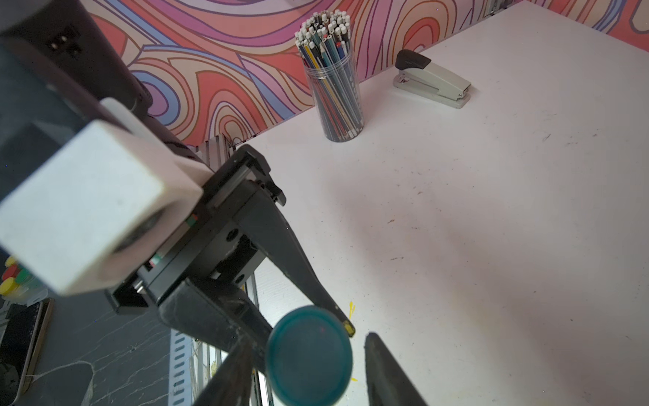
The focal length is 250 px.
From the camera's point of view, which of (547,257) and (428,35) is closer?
(547,257)

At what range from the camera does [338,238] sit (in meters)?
0.398

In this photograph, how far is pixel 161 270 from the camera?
0.118 m

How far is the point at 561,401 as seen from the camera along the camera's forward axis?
25.2 cm

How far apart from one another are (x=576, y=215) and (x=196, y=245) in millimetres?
432

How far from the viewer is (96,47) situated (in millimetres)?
115

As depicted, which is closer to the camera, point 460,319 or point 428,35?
point 460,319

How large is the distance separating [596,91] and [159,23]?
74.0cm

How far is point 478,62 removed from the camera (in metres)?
0.508

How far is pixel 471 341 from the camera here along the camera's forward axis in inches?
11.51

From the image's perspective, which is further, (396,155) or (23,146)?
(396,155)

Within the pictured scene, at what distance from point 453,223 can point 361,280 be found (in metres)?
0.152

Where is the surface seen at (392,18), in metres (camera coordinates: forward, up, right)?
(0.577, 0.388, 0.152)

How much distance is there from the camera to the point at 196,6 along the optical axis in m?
0.448

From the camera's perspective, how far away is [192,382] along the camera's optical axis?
0.342 m

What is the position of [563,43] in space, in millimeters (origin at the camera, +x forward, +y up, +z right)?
(474, 265, 424)

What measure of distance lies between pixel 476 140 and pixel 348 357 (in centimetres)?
43.1

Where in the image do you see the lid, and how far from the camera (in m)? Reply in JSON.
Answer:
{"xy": [309, 363], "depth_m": 0.093}
